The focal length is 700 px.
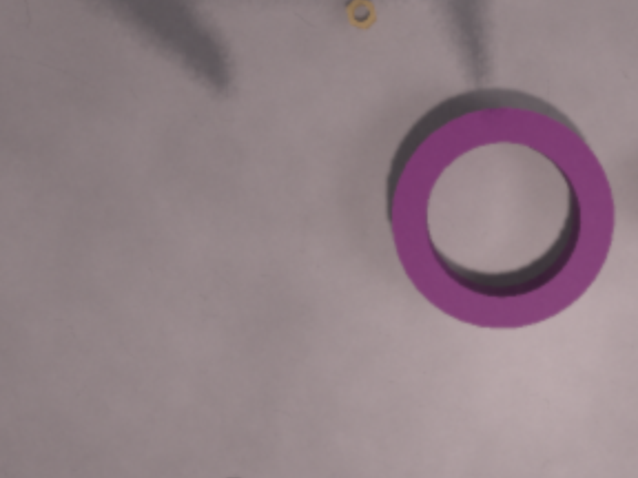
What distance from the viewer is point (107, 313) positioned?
403mm

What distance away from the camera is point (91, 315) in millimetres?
405

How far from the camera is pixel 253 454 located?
0.401m

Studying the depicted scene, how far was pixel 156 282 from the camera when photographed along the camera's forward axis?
0.395 meters

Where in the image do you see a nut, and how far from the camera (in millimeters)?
[362,3], 345 millimeters

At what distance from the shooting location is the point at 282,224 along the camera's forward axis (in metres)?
0.377

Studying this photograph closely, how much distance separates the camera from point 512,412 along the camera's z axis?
1.209 ft

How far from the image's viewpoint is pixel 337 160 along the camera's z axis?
366mm

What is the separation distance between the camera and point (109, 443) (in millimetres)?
416
